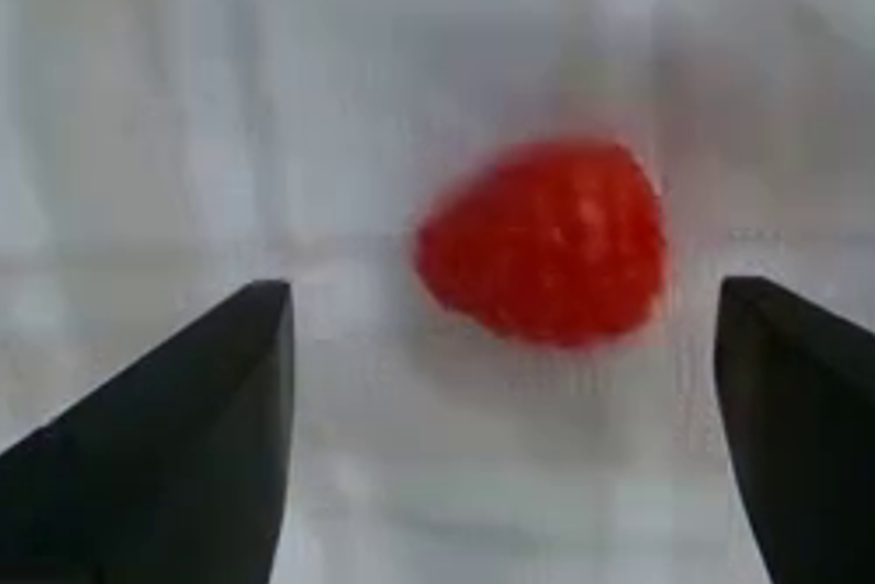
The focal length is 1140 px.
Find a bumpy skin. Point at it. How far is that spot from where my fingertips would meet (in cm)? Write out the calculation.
Where the fingertips would meet: at (523, 326), depth ≈ 10.9 cm
Bumpy skin: at (547, 239), depth ≈ 12.2 cm
Ahead = object depth - fingertip depth = 12.2 - 10.9 = 1.3 cm
Right of the fingertips ≈ 0.4 cm
Down from the fingertips ≈ -0.7 cm
Total distance = √(ahead² + right² + down²) = √(1.3² + 0.4² + (-0.7)²) = 1.5 cm
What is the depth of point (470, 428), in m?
0.140
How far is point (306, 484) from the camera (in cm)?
14.6
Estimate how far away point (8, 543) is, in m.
0.059
